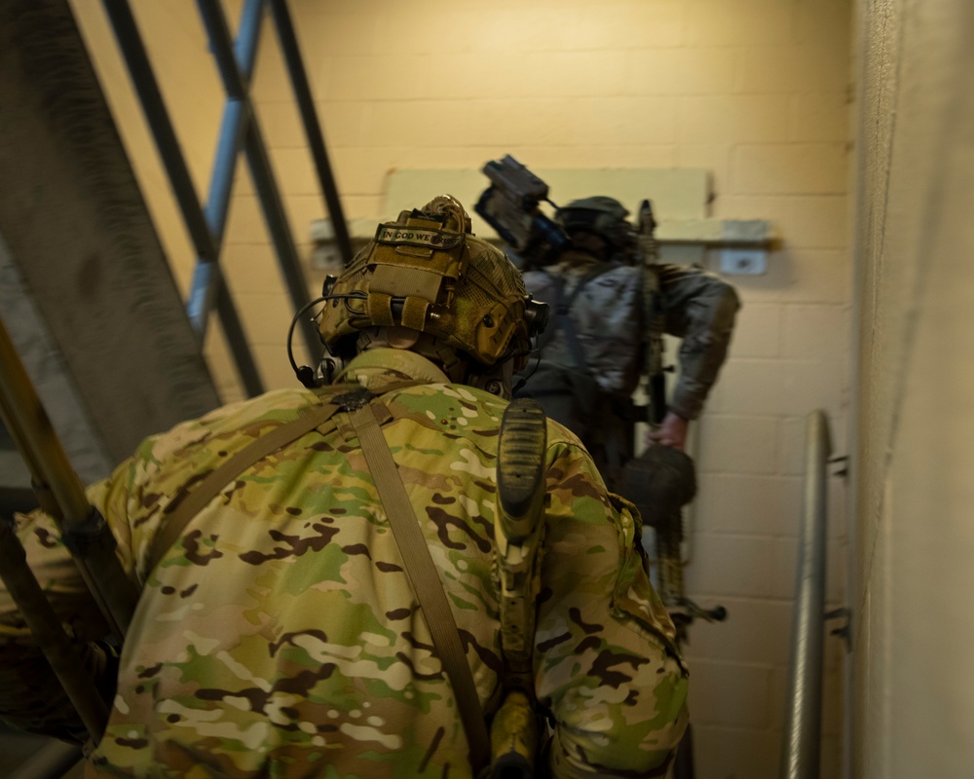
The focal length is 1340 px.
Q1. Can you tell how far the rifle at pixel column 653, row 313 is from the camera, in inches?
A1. 107.3

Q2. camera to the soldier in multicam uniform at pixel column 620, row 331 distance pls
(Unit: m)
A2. 2.735

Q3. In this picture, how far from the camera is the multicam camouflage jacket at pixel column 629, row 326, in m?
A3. 2.733

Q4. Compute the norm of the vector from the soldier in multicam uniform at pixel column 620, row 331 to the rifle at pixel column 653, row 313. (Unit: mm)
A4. 75

